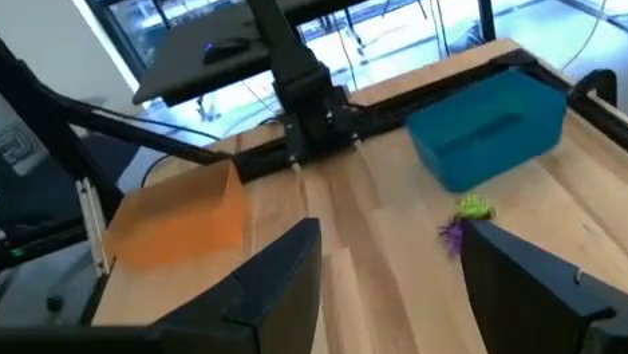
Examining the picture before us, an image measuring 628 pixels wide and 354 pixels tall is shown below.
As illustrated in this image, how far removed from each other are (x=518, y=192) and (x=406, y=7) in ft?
10.892

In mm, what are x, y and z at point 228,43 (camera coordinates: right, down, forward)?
(-209, -331, 1091)

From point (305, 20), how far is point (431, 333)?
31.64 inches

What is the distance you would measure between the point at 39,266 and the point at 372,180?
2.359 m

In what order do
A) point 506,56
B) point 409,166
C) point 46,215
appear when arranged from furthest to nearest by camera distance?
1. point 46,215
2. point 506,56
3. point 409,166

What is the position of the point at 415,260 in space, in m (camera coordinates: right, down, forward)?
(0.117, 0.095, 0.491)

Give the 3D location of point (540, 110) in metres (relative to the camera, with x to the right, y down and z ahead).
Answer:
(0.312, -0.091, 0.567)

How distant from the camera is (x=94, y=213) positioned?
2.302ft

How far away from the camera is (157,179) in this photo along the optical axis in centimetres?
84.8

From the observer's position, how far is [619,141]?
50.9 cm

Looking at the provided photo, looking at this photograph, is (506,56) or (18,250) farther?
(18,250)

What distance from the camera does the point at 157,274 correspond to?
641mm

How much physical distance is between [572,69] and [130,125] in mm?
2259

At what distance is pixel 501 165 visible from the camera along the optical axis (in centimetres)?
54.1

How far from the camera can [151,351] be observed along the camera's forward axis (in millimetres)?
37

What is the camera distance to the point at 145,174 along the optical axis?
0.877 meters

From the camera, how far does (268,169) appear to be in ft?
2.427

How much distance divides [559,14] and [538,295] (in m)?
3.217

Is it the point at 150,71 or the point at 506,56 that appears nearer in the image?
the point at 506,56

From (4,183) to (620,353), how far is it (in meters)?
2.171

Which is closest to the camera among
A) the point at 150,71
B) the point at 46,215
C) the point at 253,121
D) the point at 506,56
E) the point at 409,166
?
the point at 409,166

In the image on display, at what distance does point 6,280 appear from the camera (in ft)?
7.855

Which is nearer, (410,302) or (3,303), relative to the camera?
(410,302)
